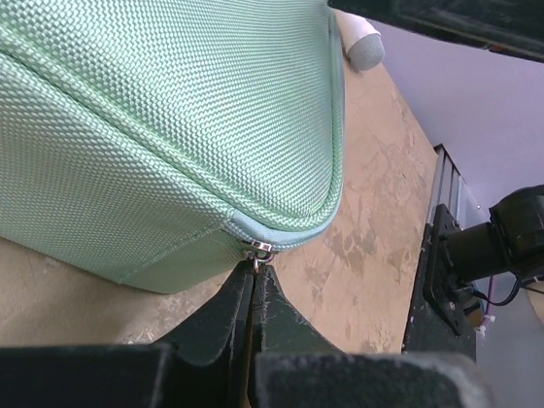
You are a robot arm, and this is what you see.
is pixel x=453, y=64 more distant from the lens than pixel x=49, y=129
(A) No
(B) Yes
B
Depth-wise, pixel x=527, y=33 or pixel x=202, y=197: which comes first?
(A) pixel x=202, y=197
(B) pixel x=527, y=33
A
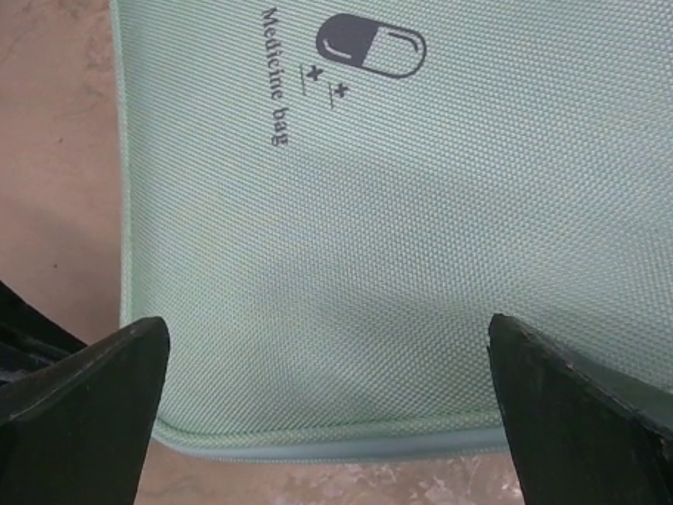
is pixel x=660, y=160 more distant from the lens than pixel x=388, y=488
(A) No
(B) Yes
A
Depth-wise, pixel x=251, y=18 or pixel x=617, y=216: which comes first?
(A) pixel x=251, y=18
(B) pixel x=617, y=216
B
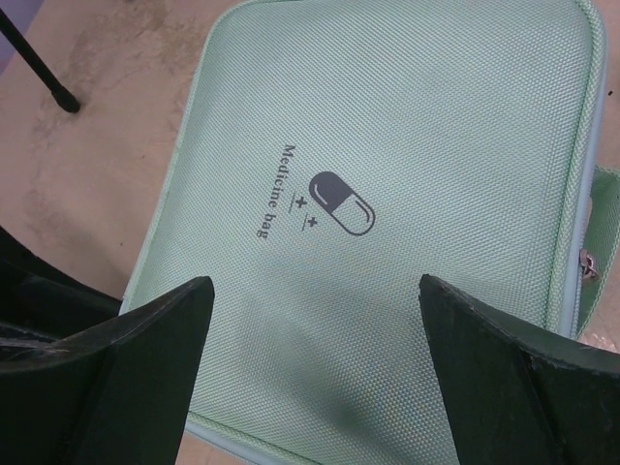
is pixel x=74, y=297 more distant from the lens than pixel x=527, y=187
(A) Yes
(B) No
A
Depth-wise, pixel x=533, y=328 or pixel x=87, y=184: which comes first?
(A) pixel x=533, y=328
(B) pixel x=87, y=184
A
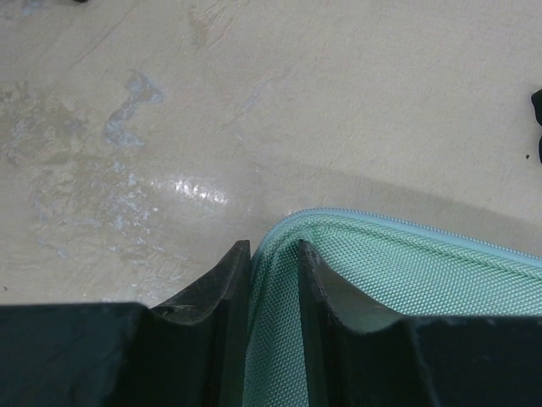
is pixel x=312, y=216 more distant from the lens than pixel x=39, y=290
(A) Yes
(B) No
B
Depth-wise, pixel x=517, y=287 or pixel x=174, y=164: which comes first?
(A) pixel x=517, y=287
(B) pixel x=174, y=164
A
